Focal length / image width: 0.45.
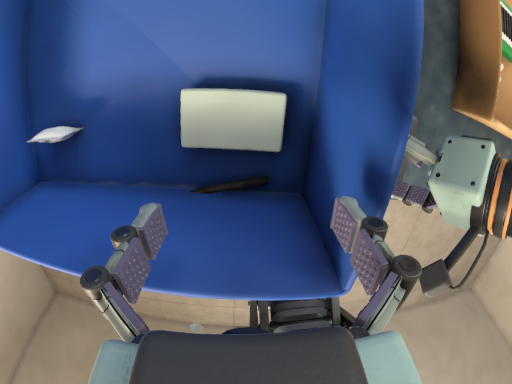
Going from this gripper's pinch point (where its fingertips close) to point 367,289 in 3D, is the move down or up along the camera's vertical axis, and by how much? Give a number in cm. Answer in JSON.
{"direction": "down", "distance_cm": 3.1}

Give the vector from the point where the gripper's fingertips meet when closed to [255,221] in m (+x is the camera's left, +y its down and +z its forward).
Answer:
(-0.004, 0.019, 0.116)

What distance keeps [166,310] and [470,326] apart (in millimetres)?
3183

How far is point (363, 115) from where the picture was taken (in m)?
0.152

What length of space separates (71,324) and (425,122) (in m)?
2.573

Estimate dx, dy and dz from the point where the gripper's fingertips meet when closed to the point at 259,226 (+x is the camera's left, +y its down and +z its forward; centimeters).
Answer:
(-0.8, 2.3, 10.8)

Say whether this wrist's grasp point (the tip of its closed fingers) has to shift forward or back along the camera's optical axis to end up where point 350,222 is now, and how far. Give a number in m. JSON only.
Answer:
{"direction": "back", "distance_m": 0.026}

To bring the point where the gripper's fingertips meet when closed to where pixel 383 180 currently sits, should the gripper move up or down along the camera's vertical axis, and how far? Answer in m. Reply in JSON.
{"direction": "up", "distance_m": 0.021}

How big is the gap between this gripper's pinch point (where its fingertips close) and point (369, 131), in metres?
0.102

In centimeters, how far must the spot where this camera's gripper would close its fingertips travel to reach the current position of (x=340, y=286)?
10.7

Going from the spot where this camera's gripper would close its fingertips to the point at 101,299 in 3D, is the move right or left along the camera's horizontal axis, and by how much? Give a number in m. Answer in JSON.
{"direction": "left", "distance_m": 0.059}

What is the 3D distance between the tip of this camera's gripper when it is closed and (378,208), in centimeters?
8.4

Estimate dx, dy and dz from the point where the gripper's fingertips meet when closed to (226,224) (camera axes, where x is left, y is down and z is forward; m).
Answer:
(0.027, 0.021, 0.106)

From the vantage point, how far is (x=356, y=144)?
0.541 feet

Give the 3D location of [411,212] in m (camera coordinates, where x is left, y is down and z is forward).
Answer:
(-1.010, 0.133, 1.248)

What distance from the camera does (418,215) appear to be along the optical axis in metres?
1.264

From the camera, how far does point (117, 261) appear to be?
0.088 metres

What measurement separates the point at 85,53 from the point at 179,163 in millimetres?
216

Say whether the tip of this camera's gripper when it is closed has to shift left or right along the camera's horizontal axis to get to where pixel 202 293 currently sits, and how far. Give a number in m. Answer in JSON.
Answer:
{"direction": "left", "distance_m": 0.037}

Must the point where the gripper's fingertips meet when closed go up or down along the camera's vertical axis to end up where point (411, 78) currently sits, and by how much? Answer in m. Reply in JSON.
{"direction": "up", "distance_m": 0.077}
